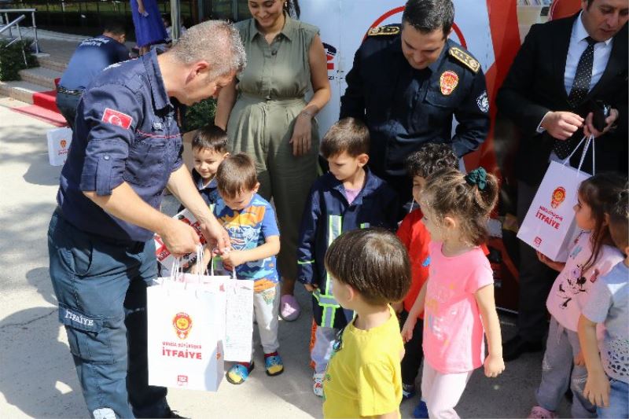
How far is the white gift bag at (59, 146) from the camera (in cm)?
571.9
